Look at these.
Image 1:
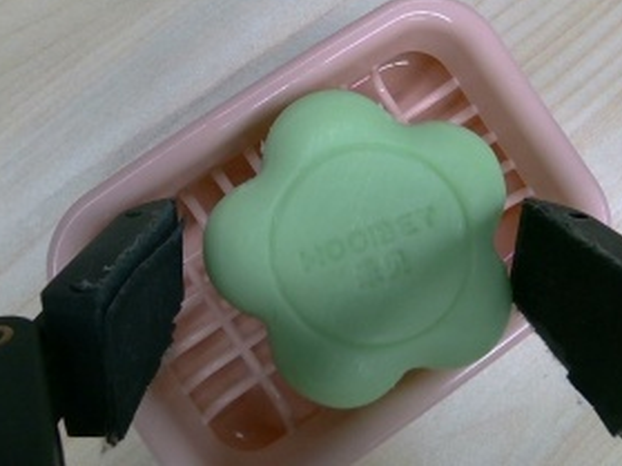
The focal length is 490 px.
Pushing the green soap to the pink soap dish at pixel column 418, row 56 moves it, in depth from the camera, farther
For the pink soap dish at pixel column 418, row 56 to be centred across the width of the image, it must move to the left.
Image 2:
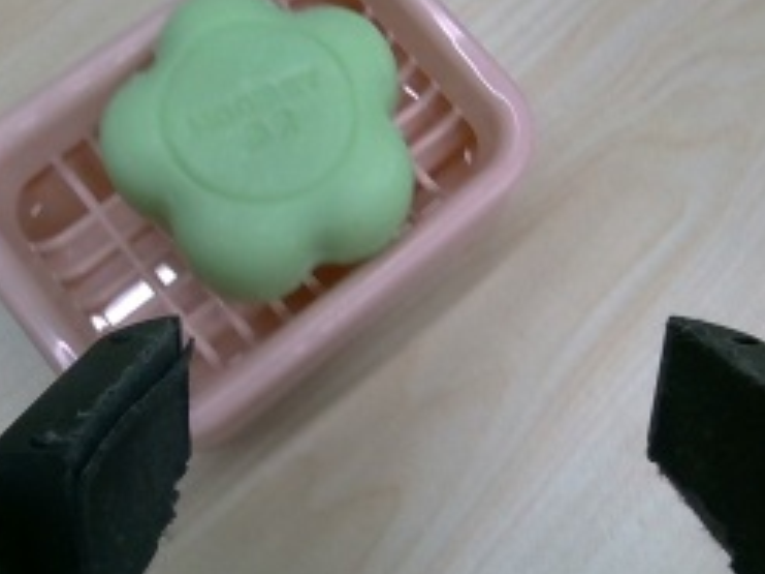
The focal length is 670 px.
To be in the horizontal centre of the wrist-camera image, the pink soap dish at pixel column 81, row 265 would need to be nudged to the right.
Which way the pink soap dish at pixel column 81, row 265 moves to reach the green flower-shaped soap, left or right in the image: right.
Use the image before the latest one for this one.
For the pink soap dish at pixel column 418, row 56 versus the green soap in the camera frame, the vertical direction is up.
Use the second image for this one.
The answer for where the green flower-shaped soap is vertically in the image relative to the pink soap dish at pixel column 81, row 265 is up.
